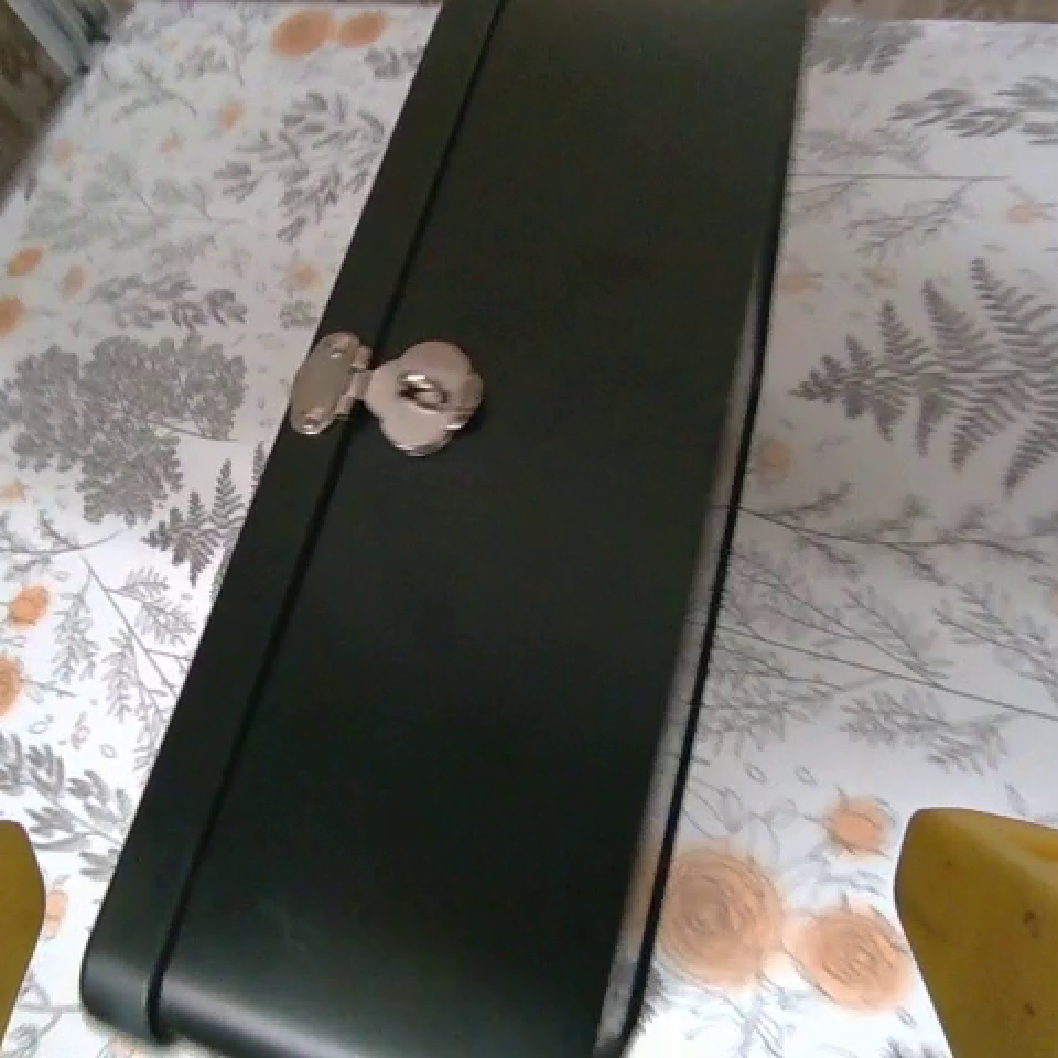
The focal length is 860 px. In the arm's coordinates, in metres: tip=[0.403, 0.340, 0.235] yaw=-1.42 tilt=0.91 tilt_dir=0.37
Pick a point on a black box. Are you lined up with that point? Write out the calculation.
Black box: pixel (411, 783)
Where the gripper would land, going straight down: (544, 876)
Gap right in the picture ≈ -0.020 m
Gap up in the picture ≈ 0.014 m
Picture right, in the arm's axes = (cos(yaw), sin(yaw)) = (cos(-1.42), sin(-1.42)) = (0.150, -0.989)
Picture up, in the arm's axes = (-sin(yaw), cos(yaw)) = (0.989, 0.150)
Move = gap right * picture right + gap up * picture up = -0.020 * (0.150, -0.989) + 0.014 * (0.989, 0.150) = (0.011, 0.022) m
Target = tip + move = (0.403, 0.340) + (0.011, 0.022) = (0.414, 0.362) m
Distance to move = sqrt(0.011^2 + 0.022^2) = 0.025 m
Lined up (within 0.02 m)? 0.025 >= 0.02, so no
